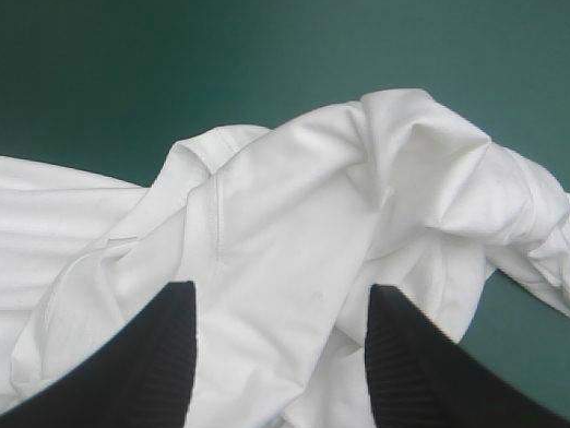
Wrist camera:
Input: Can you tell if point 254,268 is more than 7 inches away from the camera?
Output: yes
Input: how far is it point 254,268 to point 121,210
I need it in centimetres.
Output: 9.8 centimetres
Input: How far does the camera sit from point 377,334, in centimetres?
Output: 11.1 centimetres
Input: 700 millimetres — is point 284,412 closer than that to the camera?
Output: yes
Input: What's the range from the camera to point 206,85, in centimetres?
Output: 33.6 centimetres
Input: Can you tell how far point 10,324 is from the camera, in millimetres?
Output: 343 millimetres
